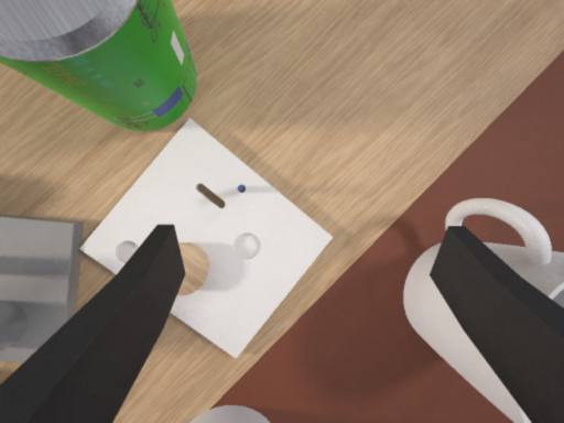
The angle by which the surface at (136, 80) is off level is 90°.
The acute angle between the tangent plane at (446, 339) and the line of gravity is 3°.
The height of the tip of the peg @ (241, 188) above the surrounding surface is 31 millimetres.
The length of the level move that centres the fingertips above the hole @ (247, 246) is 26 millimetres.
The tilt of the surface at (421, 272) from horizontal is 85°.
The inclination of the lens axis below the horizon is 81°.
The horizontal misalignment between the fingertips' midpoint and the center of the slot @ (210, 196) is 49 millimetres.
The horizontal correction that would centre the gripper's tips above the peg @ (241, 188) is 33 millimetres.
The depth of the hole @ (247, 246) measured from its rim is 4 millimetres.
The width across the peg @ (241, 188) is 5 millimetres.
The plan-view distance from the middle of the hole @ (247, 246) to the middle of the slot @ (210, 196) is 43 millimetres.
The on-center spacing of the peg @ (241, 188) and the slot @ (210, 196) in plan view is 22 millimetres.
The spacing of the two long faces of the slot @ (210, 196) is 6 millimetres.
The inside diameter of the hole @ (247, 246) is 19 millimetres.
